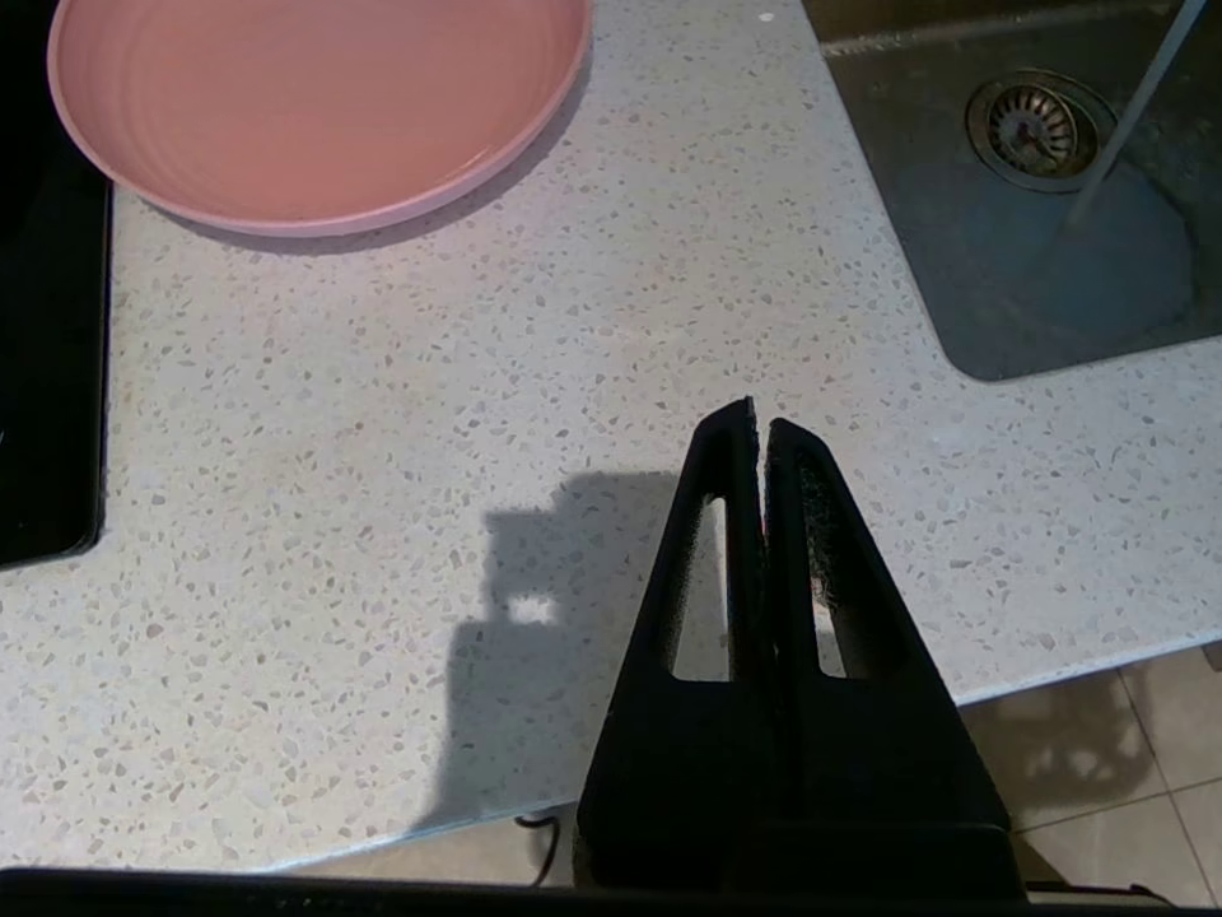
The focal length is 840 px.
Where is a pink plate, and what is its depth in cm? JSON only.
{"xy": [313, 108], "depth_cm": 33.8}
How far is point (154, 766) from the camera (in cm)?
24.9
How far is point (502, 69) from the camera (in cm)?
34.2
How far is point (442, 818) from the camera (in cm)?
24.6
